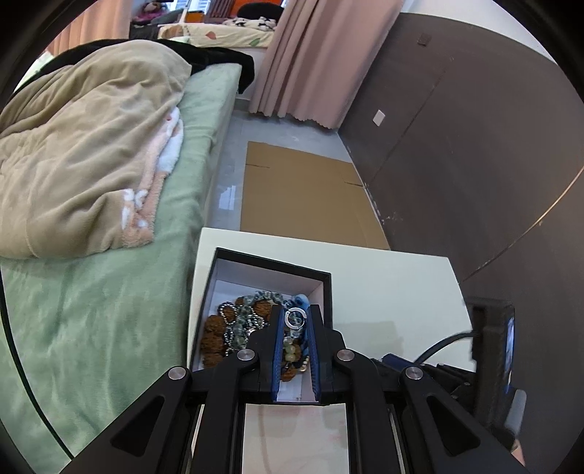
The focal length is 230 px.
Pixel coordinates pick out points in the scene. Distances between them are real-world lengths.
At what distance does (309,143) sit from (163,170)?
124.2 centimetres

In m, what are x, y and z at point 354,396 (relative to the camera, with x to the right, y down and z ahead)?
(0.019, 0.045, 0.059)

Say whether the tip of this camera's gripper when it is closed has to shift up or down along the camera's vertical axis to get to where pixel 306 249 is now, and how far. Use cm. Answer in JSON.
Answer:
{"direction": "up", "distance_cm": 3.9}

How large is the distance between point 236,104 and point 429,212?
134.6 cm

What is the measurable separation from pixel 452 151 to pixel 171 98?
92.9cm

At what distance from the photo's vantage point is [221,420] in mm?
48

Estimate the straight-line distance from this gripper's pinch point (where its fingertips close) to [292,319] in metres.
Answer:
0.053

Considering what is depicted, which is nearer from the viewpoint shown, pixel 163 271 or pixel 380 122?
pixel 163 271

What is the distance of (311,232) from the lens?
902 mm

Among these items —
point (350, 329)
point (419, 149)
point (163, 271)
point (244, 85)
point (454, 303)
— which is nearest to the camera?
point (163, 271)

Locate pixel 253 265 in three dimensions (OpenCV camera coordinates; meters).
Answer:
(-0.035, 0.010, 0.190)

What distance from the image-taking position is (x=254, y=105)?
3.996 ft

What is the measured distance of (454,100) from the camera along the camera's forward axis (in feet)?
1.890

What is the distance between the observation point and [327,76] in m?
1.110

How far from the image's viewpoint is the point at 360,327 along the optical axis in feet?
0.798

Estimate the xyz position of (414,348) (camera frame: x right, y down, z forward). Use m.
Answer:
(0.159, 0.125, 0.247)

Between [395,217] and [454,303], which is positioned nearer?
[454,303]

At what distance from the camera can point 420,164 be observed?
81.4 centimetres

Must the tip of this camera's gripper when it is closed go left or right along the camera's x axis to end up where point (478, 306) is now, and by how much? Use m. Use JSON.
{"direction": "right", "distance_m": 0.118}

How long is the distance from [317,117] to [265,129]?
16.01 inches

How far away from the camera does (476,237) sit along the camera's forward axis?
56.9 cm

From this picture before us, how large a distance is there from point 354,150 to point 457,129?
0.791 metres

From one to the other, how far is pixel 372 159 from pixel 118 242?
4.157ft

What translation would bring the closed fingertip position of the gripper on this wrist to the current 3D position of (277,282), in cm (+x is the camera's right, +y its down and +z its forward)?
(-1.5, -0.8, 7.8)

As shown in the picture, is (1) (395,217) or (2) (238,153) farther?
(2) (238,153)

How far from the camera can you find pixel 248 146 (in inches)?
43.72

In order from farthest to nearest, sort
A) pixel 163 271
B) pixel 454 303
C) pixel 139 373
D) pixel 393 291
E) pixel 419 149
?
pixel 419 149
pixel 454 303
pixel 393 291
pixel 163 271
pixel 139 373
